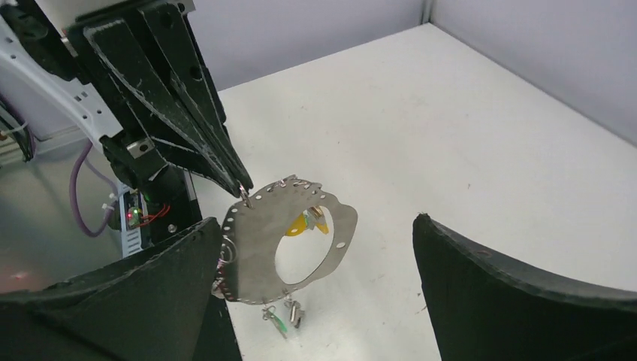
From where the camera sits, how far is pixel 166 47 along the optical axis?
19.1 centimetres

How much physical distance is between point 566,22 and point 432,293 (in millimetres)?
680

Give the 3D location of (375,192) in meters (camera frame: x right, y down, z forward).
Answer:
(0.092, 0.015, 0.523)

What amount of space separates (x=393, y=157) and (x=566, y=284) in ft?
1.659

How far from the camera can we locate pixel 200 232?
122 millimetres

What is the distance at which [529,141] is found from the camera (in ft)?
1.839

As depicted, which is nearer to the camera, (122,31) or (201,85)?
(122,31)

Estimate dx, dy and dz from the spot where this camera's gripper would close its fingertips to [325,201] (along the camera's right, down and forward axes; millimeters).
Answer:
(6, -5, 87)

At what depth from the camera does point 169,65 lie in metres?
0.196

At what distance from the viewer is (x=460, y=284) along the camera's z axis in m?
0.099

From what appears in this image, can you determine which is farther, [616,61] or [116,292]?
[616,61]

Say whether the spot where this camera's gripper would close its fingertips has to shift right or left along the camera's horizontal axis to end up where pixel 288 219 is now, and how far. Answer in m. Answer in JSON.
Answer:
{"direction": "left", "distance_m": 0.020}

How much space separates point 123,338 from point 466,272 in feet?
0.299

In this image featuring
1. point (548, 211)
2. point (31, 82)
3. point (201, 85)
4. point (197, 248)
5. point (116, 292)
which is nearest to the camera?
point (116, 292)

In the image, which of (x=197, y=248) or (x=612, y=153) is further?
(x=612, y=153)

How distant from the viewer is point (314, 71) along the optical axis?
76.0cm

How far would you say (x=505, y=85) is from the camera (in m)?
0.665

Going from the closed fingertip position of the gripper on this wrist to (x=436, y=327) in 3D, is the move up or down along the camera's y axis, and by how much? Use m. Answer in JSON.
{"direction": "down", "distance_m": 0.035}

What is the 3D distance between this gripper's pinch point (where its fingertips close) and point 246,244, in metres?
0.090

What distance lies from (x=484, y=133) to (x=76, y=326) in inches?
25.09

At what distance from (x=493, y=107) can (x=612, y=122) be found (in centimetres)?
19.0

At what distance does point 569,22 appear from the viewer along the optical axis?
22.22 inches

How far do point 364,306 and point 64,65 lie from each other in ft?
1.330

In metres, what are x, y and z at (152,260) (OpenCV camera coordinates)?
(-0.047, 0.022, 0.091)

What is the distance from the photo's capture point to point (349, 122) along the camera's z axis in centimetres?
63.6

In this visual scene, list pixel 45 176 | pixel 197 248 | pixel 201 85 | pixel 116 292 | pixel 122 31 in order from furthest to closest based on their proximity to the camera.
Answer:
pixel 45 176
pixel 201 85
pixel 122 31
pixel 197 248
pixel 116 292

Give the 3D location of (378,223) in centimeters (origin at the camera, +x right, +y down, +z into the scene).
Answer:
(9.0, 6.0, 48.7)
